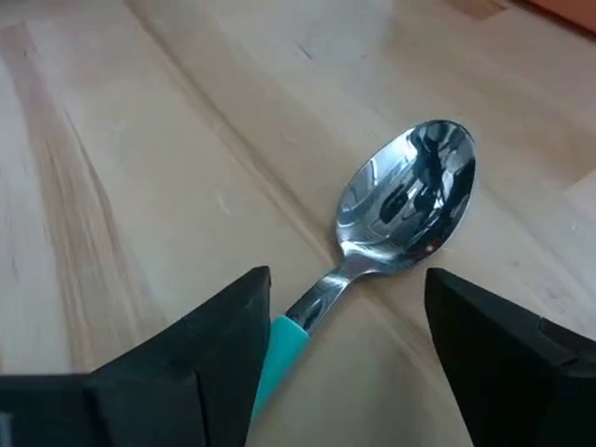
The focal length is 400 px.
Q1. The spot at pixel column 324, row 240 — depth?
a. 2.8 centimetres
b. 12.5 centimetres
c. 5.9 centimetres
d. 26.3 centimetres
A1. b. 12.5 centimetres

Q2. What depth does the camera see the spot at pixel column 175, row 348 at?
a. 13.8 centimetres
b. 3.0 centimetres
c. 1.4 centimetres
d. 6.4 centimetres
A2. d. 6.4 centimetres

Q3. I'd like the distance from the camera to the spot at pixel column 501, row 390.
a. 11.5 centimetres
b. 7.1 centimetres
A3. b. 7.1 centimetres

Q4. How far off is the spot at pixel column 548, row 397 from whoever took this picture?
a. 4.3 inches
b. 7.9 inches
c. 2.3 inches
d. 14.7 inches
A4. c. 2.3 inches

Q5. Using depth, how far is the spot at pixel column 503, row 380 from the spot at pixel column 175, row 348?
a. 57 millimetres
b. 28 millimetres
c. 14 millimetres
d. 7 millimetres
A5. a. 57 millimetres

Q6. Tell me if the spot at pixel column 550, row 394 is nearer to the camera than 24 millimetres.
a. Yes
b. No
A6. b. No

